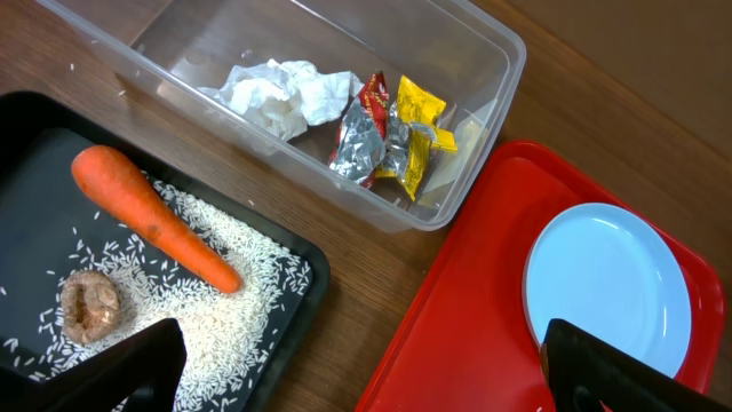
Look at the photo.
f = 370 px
- Would a rightward sideways sweep of the gripper, in the camera's view, be the direction that could clip the tissue?
= no
- To reach the black tray seen at (44, 139) from the image centre, should the gripper move away from or towards the image's right edge?
= away from
- Would nudging the carrot leftward in the camera's view give it more room from the tissue?
= yes
- If a plan requires the carrot to be left of the gripper in the camera view, is that requirement met?
= yes
